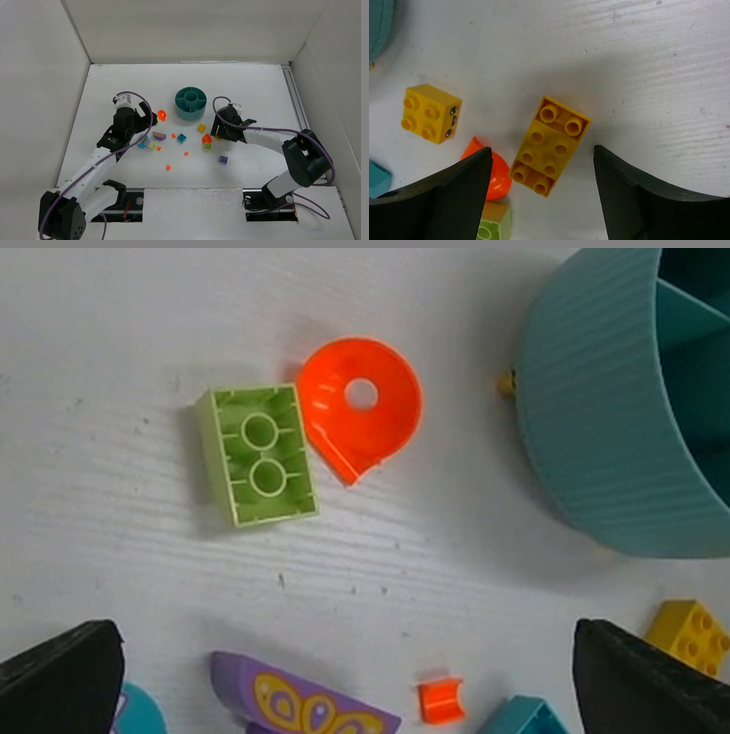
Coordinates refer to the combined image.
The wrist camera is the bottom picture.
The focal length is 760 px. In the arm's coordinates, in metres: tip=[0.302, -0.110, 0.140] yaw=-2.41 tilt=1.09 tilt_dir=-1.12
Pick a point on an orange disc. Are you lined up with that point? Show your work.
Orange disc: at (361, 408)
Where the gripper would land if it went straight down: (180, 645)
Offset right in the image ≈ 0.064 m
Offset up in the image ≈ 0.091 m
Image right, in the arm's axes = (cos(yaw), sin(yaw)) = (cos(-2.41), sin(-2.41)) = (-0.744, -0.668)
Image up, in the arm's axes = (-sin(yaw), cos(yaw)) = (0.668, -0.744)
Move = offset right × image right + offset up × image up = 0.064 × (-0.744, -0.668) + 0.091 × (0.668, -0.744) = (0.013, -0.110) m
Goal = tip + move = (0.302, -0.110) + (0.013, -0.110) = (0.315, -0.220) m
Distance to move = √(0.013² + (-0.110)²) = 0.111 m
Lined up (within 0.02 m)? 0.111 ≥ 0.02, so no
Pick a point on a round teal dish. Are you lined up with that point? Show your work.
Round teal dish: at (600, 408)
Where the gripper would land if it went straight down: (180, 645)
Offset right in the image ≈ 0.129 m
Offset up in the image ≈ 0.083 m
Image right, in the arm's axes = (cos(yaw), sin(yaw)) = (cos(-2.41), sin(-2.41)) = (-0.744, -0.668)
Image up, in the arm's axes = (-sin(yaw), cos(yaw)) = (0.668, -0.744)
Move = offset right × image right + offset up × image up = 0.129 × (-0.744, -0.668) + 0.083 × (0.668, -0.744) = (-0.041, -0.148) m
Goal = tip + move = (0.302, -0.110) + (-0.041, -0.148) = (0.261, -0.258) m
Distance to move = √((-0.041)² + (-0.148)²) = 0.154 m
Lined up (within 0.02 m)? 0.154 ≥ 0.02, so no
